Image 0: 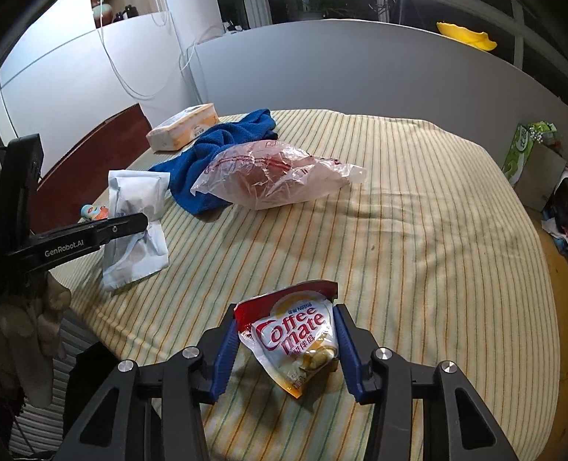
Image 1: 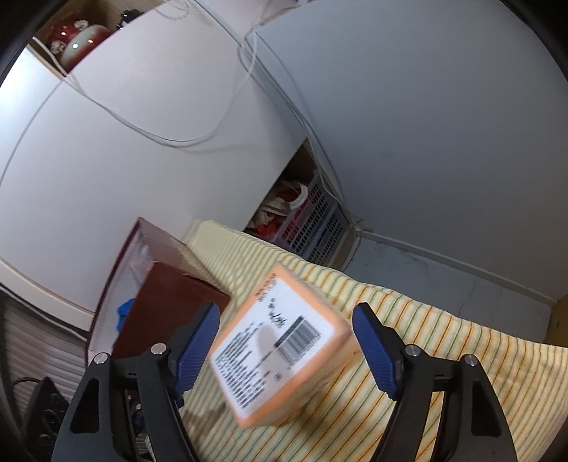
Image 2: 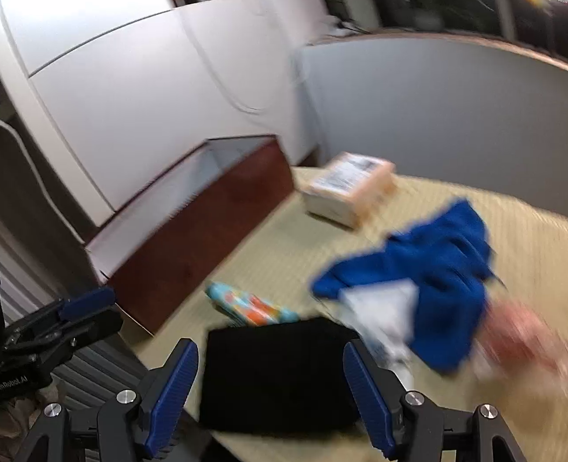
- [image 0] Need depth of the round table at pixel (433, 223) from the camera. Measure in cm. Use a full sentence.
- The camera sees the round table at pixel (433, 223) at a depth of 15.6 centimeters.
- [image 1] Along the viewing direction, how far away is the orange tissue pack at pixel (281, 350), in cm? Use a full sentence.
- Relative to the camera, the orange tissue pack at pixel (281, 350) sits at a depth of 12.6 centimeters.
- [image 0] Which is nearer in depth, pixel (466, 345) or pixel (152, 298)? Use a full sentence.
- Measured from the camera, the closer of pixel (466, 345) and pixel (152, 298) is pixel (466, 345).
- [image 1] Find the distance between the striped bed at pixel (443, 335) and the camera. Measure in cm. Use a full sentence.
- The distance from the camera to the striped bed at pixel (443, 335) is 11.0 centimeters.
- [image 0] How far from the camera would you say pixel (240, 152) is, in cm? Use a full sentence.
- The depth of pixel (240, 152) is 14.7 centimeters.
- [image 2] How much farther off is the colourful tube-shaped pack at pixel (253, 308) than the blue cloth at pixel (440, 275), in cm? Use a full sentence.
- Compared with the blue cloth at pixel (440, 275), the colourful tube-shaped pack at pixel (253, 308) is farther from the lens by 7.0 centimeters.
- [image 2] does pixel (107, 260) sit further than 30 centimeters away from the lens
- Yes
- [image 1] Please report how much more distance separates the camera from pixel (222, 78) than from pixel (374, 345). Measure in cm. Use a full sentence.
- Along the depth axis, pixel (222, 78) lies beyond pixel (374, 345) by 25.3 centimeters.
